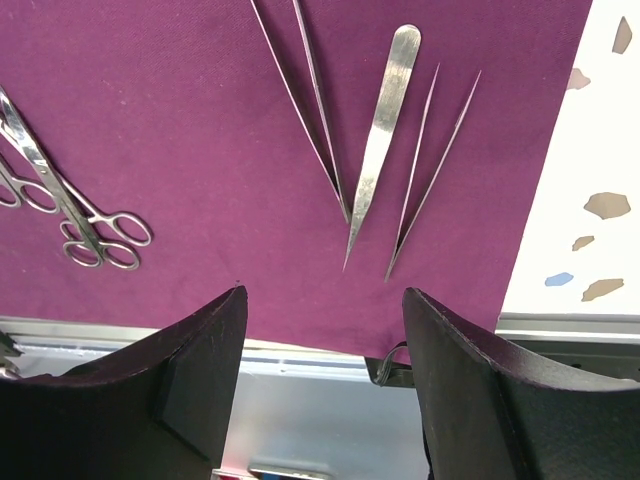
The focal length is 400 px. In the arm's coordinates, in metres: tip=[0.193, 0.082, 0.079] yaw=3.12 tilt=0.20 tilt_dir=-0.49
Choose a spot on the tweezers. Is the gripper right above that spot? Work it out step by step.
Tweezers: at (332, 172)
Going straight down, the gripper lands at: (349, 185)
Error right in the picture ~ -0.009 m
Error up in the picture ~ 0.006 m
Picture right, in the arm's axes = (cos(yaw), sin(yaw)) = (cos(3.12), sin(3.12)) = (-1.000, 0.022)
Picture up, in the arm's axes = (-sin(yaw), cos(yaw)) = (-0.022, -1.000)
Move = error right * picture right + error up * picture up = -0.009 * (-1.000, 0.022) + 0.006 * (-0.022, -1.000) = (0.009, -0.006) m
New position = tip + move = (0.193, 0.082) + (0.009, -0.006) = (0.202, 0.076) m
Distance to move = sqrt(0.009**2 + (-0.006)**2) = 0.011 m
Lined up (within 0.02 m)? 0.011 < 0.02, so yes
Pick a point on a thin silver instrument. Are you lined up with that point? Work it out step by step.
Thin silver instrument: at (405, 44)
Going straight down, the gripper lands at: (349, 185)
Error right in the picture ~ 0.019 m
Error up in the picture ~ 0.067 m
Picture right, in the arm's axes = (cos(yaw), sin(yaw)) = (cos(3.12), sin(3.12)) = (-1.000, 0.022)
Picture up, in the arm's axes = (-sin(yaw), cos(yaw)) = (-0.022, -1.000)
Move = error right * picture right + error up * picture up = 0.019 * (-1.000, 0.022) + 0.067 * (-0.022, -1.000) = (-0.020, -0.067) m
New position = tip + move = (0.193, 0.082) + (-0.020, -0.067) = (0.173, 0.015) m
Distance to move = sqrt((-0.020)**2 + (-0.067)**2) = 0.070 m
Lined up (within 0.02 m)? 0.070 >= 0.02, so no
